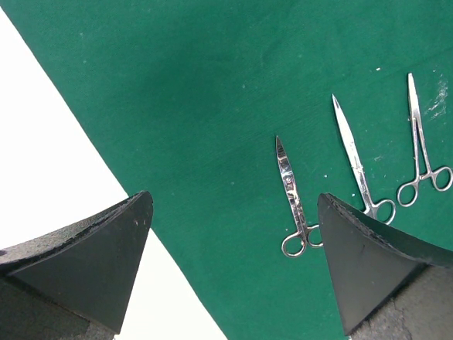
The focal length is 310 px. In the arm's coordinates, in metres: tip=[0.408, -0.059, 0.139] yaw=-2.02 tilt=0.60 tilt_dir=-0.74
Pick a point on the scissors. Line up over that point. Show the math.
Scissors: pixel (416, 125)
Going straight down, the gripper lands at: (215, 141)
Error right in the image ≈ 0.196 m
Error up in the image ≈ 0.009 m
Image right, in the arm's axes = (cos(yaw), sin(yaw)) = (cos(-2.02), sin(-2.02)) = (-0.434, -0.901)
Image up, in the arm's axes = (-sin(yaw), cos(yaw)) = (0.901, -0.434)
Move = error right × image right + error up × image up = 0.196 × (-0.434, -0.901) + 0.009 × (0.901, -0.434) = (-0.077, -0.181) m
New position = tip + move = (0.408, -0.059) + (-0.077, -0.181) = (0.331, -0.240) m
Length of the move = √((-0.077)² + (-0.181)²) = 0.197 m
Lined up already (within 0.02 m)? 0.197 ≥ 0.02, so no
